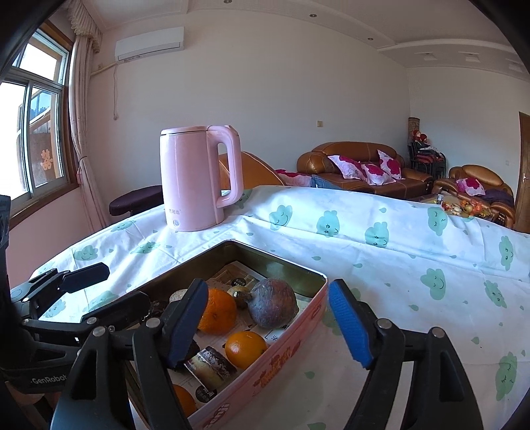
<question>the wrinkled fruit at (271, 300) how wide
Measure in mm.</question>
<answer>45mm.</answer>
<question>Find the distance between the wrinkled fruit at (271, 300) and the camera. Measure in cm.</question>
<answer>16.9cm.</answer>
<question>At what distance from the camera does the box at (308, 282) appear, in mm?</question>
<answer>210mm.</answer>
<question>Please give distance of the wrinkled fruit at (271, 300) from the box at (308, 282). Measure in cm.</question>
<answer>5.7cm.</answer>
